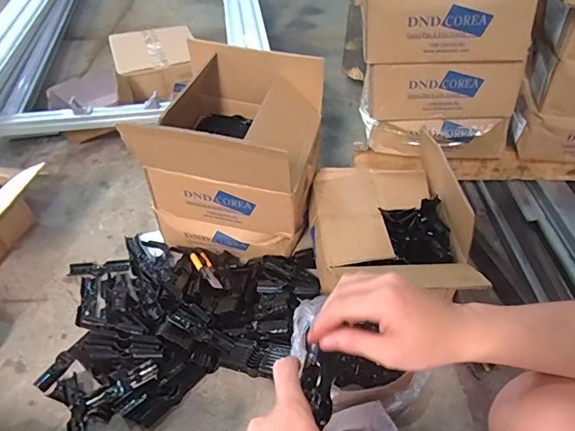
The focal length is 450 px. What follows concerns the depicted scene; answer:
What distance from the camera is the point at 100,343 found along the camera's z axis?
85.9 centimetres

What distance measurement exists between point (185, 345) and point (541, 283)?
30.36 inches

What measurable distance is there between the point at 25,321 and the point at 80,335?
133 mm

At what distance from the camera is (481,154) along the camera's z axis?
1035mm

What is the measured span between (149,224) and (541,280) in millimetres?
951

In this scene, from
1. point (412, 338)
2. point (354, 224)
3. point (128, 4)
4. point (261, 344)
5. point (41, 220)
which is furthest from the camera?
point (128, 4)

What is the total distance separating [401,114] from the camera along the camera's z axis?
0.98 meters

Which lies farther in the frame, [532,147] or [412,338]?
[532,147]

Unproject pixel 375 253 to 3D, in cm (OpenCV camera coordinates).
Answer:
(17.7, 7.6, 89.0)

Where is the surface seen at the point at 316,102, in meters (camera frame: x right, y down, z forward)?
(0.067, -0.256, 1.022)

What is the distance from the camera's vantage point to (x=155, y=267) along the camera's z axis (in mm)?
1036

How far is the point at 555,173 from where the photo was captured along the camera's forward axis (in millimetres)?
1098

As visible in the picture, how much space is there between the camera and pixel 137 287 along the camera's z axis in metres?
1.00

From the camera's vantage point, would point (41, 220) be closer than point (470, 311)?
No

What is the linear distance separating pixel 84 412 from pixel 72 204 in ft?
1.97

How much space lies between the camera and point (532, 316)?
0.39 m

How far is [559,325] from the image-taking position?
375 mm

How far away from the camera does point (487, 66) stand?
87.0 cm

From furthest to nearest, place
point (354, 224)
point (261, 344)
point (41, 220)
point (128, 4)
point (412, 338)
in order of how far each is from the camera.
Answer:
point (128, 4) → point (41, 220) → point (354, 224) → point (261, 344) → point (412, 338)

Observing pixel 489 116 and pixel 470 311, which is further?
pixel 489 116

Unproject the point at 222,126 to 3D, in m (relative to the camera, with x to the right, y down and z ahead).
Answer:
(-0.150, -0.210, 1.082)

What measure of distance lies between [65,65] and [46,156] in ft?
1.72

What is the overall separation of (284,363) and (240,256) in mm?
700
